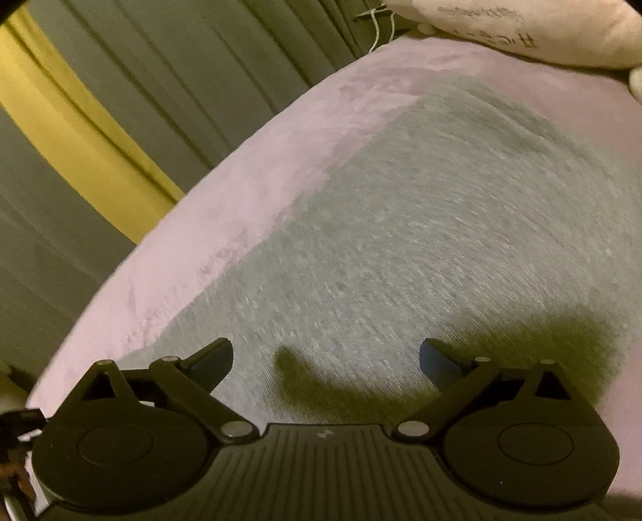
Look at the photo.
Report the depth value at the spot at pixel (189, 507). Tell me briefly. 3.4cm, roughly.
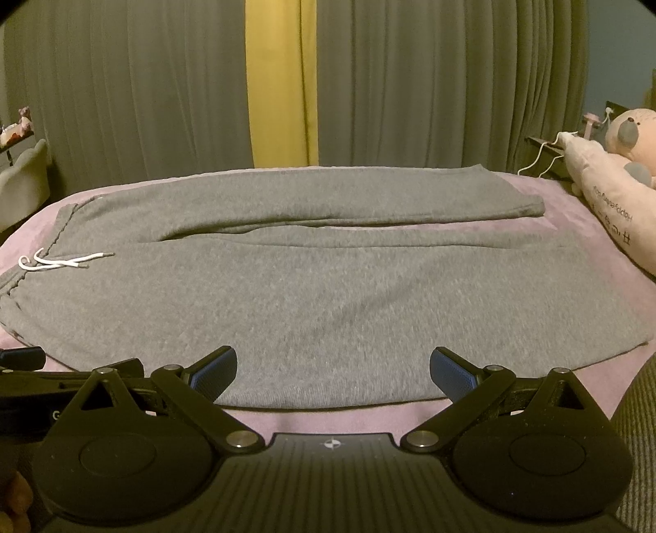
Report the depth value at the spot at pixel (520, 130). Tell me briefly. 110.8cm, roughly.
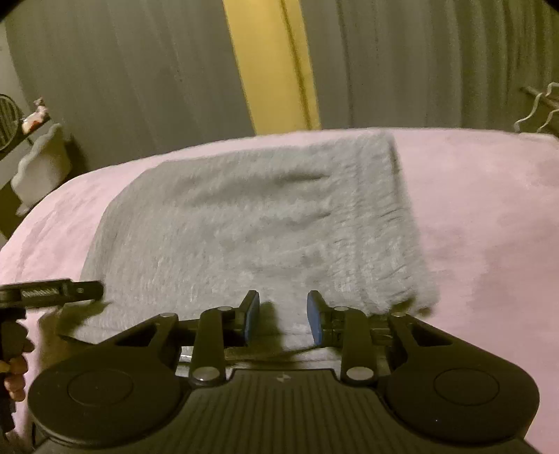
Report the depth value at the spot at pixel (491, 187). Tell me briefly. 26.1cm, roughly.
